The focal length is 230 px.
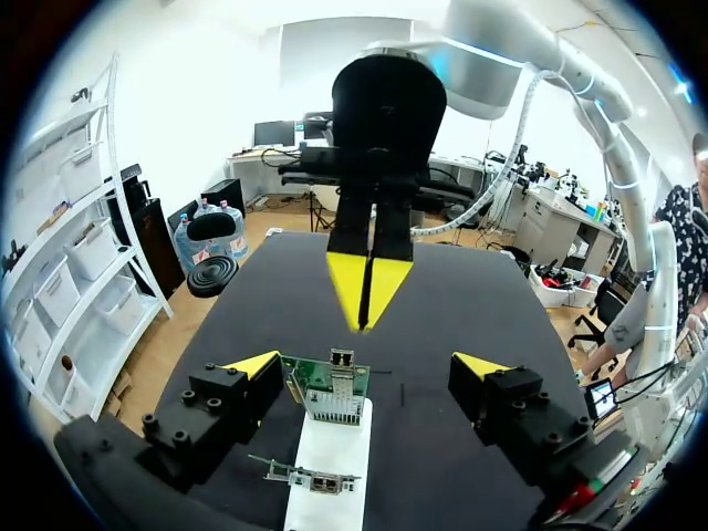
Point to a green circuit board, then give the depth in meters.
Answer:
(315,377), 0.161 meters

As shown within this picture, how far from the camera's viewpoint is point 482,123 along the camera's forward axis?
7.091ft

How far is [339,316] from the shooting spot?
15.07 inches

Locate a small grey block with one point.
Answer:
(344, 356)

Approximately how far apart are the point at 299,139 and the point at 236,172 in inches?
34.99

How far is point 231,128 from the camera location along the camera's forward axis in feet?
6.738

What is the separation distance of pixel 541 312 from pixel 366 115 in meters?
0.512

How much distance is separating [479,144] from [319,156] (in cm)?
299.9

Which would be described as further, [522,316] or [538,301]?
[538,301]

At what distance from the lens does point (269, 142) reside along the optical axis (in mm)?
2539

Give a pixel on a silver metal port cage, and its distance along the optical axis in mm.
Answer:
(333, 402), 183 mm

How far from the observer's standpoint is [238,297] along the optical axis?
399 millimetres

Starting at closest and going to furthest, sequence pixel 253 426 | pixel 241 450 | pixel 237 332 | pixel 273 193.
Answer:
1. pixel 253 426
2. pixel 241 450
3. pixel 237 332
4. pixel 273 193

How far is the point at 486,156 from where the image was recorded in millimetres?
1964

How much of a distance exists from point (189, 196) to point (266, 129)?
1.392m

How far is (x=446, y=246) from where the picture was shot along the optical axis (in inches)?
23.15

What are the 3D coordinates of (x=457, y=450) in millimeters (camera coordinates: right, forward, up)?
(114, 205, -221)

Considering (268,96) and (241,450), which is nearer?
(241,450)

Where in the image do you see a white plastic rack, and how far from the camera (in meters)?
(329,454), 0.200 meters

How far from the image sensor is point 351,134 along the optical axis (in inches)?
5.40

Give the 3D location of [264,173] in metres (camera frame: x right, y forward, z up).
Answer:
(-1.429, 2.909, 1.395)
